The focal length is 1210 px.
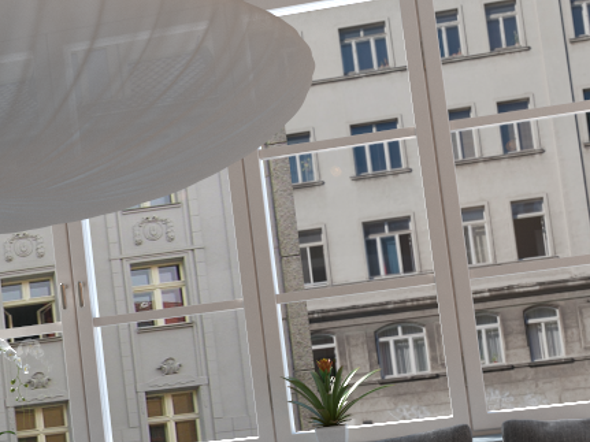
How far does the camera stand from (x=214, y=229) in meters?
61.6

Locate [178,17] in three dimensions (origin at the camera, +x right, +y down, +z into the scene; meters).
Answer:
(-0.16, -0.28, 1.65)

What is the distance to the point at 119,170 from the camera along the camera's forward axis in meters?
1.96

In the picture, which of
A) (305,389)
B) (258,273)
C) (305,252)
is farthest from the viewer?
(305,252)

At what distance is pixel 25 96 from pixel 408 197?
192 ft

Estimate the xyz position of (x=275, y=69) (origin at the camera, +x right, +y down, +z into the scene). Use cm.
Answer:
(-3, -24, 191)

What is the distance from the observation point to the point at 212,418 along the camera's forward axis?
60486mm

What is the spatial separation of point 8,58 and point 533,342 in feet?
187

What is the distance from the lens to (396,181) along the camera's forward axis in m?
60.2

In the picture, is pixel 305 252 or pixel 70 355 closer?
pixel 70 355

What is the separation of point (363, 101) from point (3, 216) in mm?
59119

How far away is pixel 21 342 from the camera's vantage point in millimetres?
63105

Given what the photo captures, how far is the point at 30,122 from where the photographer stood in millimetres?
1666

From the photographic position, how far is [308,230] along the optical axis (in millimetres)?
61369

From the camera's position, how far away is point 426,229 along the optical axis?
59.5 m

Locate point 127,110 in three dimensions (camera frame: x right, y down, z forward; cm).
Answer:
(-24, -16, 173)

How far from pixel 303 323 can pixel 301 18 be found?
1547 cm

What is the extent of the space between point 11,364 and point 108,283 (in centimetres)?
682

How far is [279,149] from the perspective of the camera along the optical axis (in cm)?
441

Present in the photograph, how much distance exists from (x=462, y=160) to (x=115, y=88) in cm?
5813

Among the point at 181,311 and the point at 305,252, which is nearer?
the point at 181,311

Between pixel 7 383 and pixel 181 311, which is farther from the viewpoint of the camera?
pixel 7 383

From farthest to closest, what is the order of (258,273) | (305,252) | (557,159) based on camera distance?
(305,252) > (557,159) > (258,273)
